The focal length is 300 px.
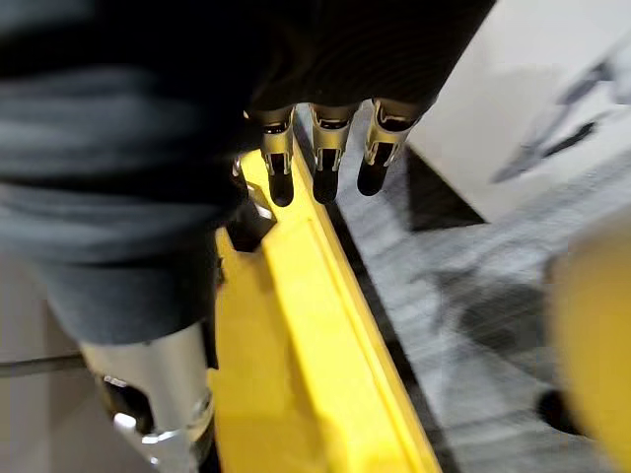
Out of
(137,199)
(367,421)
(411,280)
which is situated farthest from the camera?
(411,280)

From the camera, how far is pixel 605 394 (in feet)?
0.47

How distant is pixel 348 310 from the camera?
491mm

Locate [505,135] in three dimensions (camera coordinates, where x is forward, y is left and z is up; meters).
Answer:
(0.279, -0.187, 0.107)

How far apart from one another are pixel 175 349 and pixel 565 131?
1.362 feet

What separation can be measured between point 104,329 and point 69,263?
1.4 centimetres

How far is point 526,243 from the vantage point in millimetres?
501

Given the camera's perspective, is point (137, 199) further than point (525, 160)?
No

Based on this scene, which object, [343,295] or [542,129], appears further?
[343,295]

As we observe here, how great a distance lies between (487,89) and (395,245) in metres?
0.45

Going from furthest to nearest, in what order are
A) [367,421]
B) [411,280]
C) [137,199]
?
[411,280], [367,421], [137,199]

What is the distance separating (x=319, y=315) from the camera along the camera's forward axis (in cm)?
49.3

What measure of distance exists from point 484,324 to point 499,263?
11.1 centimetres

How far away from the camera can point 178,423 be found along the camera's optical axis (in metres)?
0.07

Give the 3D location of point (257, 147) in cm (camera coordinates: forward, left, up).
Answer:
(7.1, 1.2, 2.4)

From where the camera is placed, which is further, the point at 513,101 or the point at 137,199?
the point at 513,101

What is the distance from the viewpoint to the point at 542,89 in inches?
9.16

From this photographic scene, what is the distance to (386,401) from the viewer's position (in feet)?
1.38

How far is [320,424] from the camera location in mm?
469

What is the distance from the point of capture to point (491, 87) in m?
0.21

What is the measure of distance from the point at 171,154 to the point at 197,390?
5.4 centimetres

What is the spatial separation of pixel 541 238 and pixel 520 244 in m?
0.03

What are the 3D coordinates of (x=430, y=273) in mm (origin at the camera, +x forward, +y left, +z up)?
(595, -248, -49)
